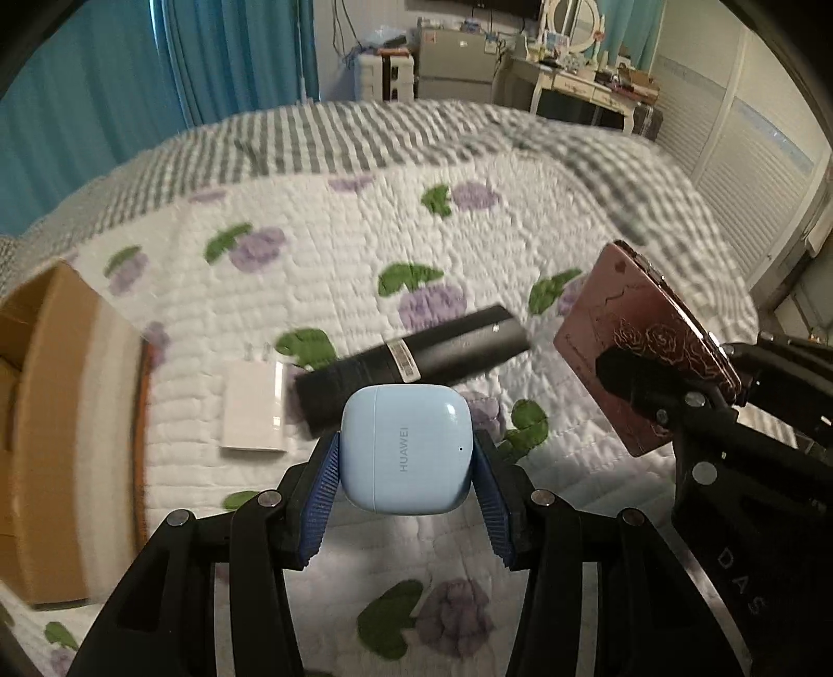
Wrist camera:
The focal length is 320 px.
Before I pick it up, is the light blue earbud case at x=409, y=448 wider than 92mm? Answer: no
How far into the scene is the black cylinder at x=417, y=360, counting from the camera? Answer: about 188mm
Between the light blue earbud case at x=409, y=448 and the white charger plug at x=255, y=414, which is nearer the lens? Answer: the light blue earbud case
